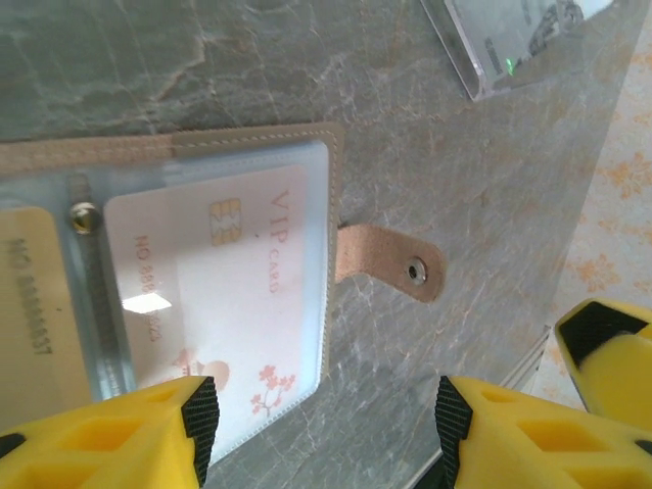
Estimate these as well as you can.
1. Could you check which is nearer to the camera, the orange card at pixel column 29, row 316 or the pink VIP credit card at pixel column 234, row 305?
orange card
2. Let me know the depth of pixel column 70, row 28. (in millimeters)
75
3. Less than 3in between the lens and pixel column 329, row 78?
No
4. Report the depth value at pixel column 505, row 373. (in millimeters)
478
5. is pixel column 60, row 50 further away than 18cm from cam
No
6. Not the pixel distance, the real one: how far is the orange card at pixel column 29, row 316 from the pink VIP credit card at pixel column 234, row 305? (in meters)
0.048
